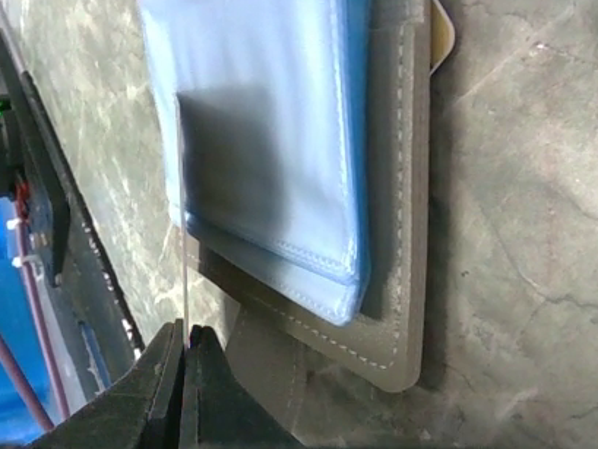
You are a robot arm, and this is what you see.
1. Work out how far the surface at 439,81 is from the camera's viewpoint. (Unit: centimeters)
9.9
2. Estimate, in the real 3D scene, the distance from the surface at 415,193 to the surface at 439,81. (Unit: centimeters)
1.7
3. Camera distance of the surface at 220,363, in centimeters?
11.3
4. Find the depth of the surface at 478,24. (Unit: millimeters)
91
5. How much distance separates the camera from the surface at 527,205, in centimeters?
8.9
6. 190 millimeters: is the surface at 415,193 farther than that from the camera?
no
